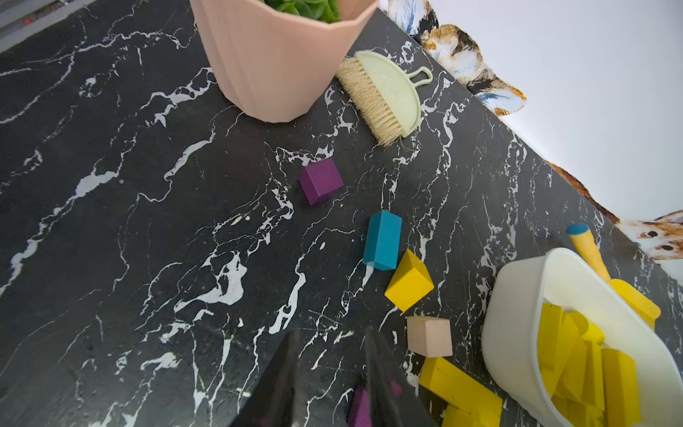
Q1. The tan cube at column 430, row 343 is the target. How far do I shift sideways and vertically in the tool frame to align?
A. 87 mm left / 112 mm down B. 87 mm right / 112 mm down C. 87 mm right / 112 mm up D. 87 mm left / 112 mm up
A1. B.

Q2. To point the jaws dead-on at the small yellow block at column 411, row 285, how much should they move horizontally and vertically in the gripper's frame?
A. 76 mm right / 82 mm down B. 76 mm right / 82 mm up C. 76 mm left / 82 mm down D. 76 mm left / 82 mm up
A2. A.

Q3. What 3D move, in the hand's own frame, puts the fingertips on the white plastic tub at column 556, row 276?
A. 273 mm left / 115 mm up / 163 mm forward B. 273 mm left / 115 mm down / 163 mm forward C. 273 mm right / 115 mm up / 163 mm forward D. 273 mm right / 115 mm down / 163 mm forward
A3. D.

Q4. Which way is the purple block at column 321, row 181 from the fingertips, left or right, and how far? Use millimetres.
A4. 12 mm left.

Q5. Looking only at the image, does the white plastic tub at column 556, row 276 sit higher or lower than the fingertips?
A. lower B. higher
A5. B.

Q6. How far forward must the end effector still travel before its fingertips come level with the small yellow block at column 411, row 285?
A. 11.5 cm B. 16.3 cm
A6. A.

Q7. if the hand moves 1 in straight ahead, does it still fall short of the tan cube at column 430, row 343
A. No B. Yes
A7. B.

